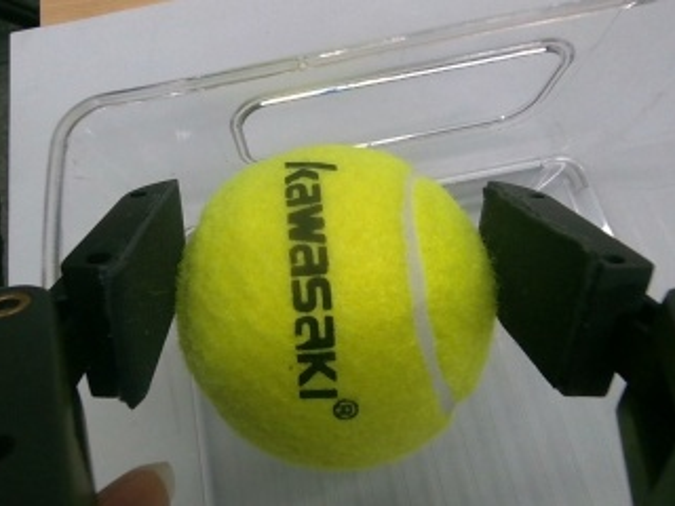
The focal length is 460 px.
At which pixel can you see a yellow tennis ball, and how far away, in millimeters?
[334, 306], 64 millimeters

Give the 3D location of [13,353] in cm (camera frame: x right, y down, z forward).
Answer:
(-4.5, 1.4, 6.0)

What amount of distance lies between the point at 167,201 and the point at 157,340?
0.029 metres

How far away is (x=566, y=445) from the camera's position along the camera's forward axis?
145 millimetres

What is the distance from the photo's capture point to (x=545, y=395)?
0.149 m

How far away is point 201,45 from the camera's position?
0.199 meters

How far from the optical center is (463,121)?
7.15 inches

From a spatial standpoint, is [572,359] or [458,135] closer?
[572,359]

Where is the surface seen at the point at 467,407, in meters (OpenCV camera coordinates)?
(0.041, 0.049, 0.148)

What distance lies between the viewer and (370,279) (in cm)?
6.5

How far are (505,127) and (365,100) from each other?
5.5 cm

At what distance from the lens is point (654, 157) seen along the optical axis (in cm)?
17.8

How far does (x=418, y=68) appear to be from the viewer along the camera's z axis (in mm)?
190

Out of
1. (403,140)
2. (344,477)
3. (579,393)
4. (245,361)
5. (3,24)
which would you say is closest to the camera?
(245,361)

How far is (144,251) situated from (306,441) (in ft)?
0.142

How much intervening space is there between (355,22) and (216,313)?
0.175 meters

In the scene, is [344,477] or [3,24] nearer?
[344,477]

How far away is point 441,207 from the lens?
76 millimetres
